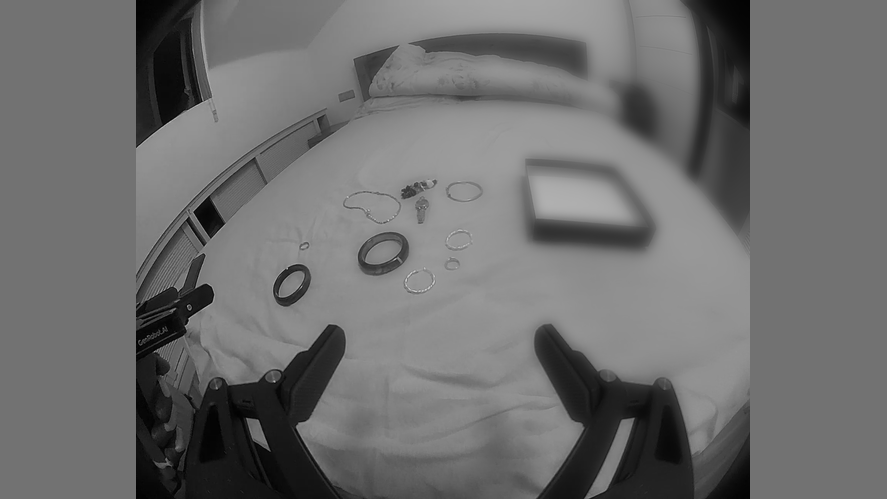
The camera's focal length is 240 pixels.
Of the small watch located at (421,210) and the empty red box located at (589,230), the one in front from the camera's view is the empty red box.
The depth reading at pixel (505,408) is 17.1 cm.
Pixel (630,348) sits 17.6 cm from the camera.
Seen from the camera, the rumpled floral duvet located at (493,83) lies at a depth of 106.0 cm.
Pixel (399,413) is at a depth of 18.1 cm.
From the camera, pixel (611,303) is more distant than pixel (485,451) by 7.5 cm.
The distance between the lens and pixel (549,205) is 35.9 cm.
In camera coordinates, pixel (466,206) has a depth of 39.1 cm.
